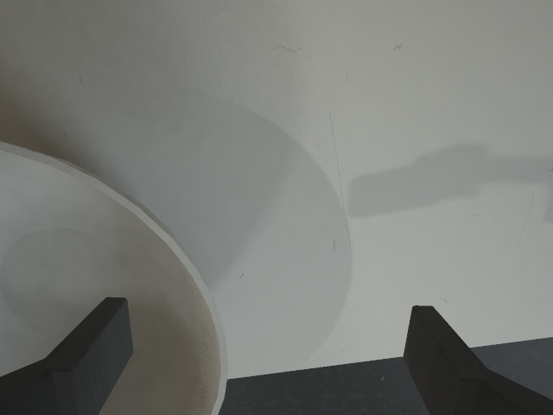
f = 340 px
* **the bowl at 46,273 depth value:** 18.6 cm
* **the point at 44,92 camera distance:** 15.9 cm
* **camera range to the point at 110,201:** 15.7 cm
* **camera-to-point at 347,53 distance:** 15.5 cm
* **viewer distance to the point at 117,213:** 16.5 cm
* **measured distance the bowl at 46,273 to the point at 117,213:** 6.2 cm
